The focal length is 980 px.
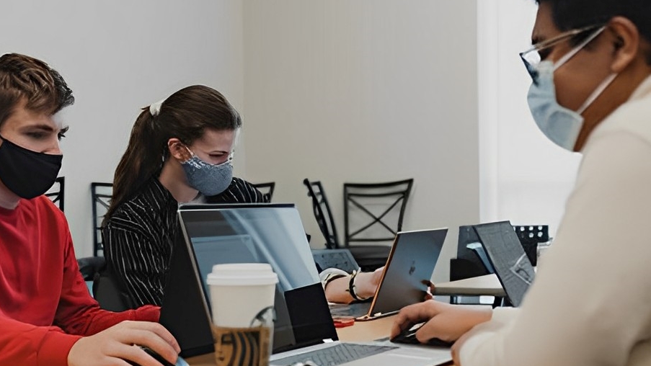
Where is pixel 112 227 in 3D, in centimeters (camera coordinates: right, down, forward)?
(-49, 10, 223)

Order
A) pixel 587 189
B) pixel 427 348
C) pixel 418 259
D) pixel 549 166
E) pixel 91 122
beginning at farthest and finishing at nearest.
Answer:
pixel 549 166 > pixel 91 122 > pixel 418 259 > pixel 427 348 > pixel 587 189

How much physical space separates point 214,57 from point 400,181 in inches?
62.4

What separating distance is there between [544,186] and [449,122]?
75cm

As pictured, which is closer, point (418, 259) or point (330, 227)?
point (418, 259)

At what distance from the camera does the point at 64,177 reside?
511 cm

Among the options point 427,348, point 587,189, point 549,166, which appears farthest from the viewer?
point 549,166

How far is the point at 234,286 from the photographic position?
3.72 feet

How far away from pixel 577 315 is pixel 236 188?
171 centimetres

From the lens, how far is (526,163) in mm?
6669

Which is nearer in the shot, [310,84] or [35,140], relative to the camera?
[35,140]

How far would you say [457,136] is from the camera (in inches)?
264

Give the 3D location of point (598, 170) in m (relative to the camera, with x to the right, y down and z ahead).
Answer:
(0.29, -0.01, 1.06)

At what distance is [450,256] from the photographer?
659 centimetres

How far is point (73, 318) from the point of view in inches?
77.9

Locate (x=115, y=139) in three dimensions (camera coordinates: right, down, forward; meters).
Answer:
(-1.24, -0.26, 5.72)

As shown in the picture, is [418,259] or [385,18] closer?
[418,259]

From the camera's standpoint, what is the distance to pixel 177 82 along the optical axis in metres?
6.44

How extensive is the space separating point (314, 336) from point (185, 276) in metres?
0.30

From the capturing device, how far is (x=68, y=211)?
526cm

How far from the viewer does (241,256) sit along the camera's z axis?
5.30ft

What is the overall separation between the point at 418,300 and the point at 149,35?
13.7ft

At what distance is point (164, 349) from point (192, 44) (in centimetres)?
541
